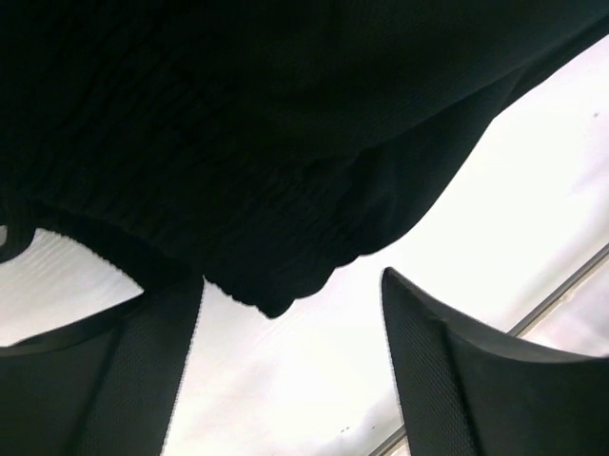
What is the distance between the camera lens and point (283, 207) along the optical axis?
0.132 metres

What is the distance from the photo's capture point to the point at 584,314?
429mm

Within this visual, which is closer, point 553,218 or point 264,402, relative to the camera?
point 264,402

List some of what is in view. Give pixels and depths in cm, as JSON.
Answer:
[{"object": "gathered waistband", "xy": [247, 142], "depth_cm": 12.0}]

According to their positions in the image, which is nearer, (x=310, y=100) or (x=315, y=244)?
(x=310, y=100)

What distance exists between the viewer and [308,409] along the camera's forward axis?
27.5 centimetres

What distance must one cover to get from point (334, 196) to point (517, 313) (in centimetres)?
31.5

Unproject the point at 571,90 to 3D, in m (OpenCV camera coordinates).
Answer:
(0.165, -0.087, 0.228)

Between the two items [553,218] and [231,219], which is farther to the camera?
[553,218]

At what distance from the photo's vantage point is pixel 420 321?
9.9cm

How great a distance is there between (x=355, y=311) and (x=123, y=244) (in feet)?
0.511

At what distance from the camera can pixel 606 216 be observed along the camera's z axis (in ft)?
1.141

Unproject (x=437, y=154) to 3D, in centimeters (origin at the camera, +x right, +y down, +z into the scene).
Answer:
(5.5, -3.2, 15.5)

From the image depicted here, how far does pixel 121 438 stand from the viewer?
86mm

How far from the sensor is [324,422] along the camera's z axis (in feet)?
0.972

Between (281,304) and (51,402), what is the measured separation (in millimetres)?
99

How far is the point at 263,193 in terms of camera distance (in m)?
0.127

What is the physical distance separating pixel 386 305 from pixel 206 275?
0.067 m
